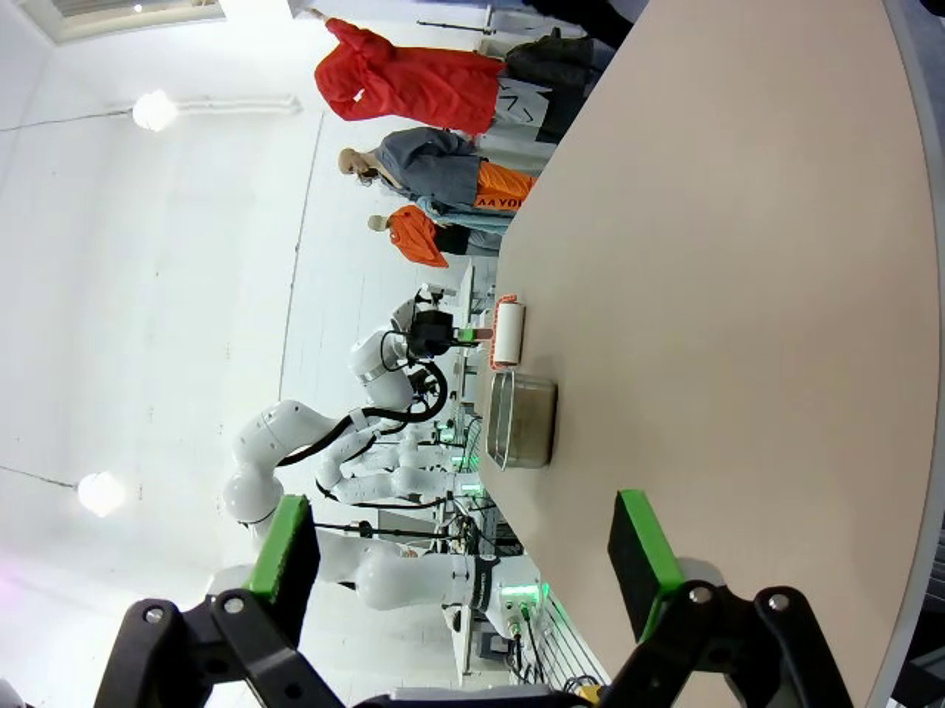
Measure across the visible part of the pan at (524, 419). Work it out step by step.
True size ~ 11.3 cm
Edge pixels: (517, 468), (525, 373)
Apparent size = sqrt((525 - 517)**2 + (468 - 373)**2) = 95 px
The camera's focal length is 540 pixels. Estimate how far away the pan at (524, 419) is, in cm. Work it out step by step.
Depth = focal length * true size / apparent size = 540 * 11.3 / 95 = 64.2 cm
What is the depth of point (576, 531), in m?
0.51
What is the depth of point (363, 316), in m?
4.90
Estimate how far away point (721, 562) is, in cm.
25.6
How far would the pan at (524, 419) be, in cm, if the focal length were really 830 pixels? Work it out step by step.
Depth = focal length * true size / apparent size = 830 * 11.3 / 95 = 98.7 cm
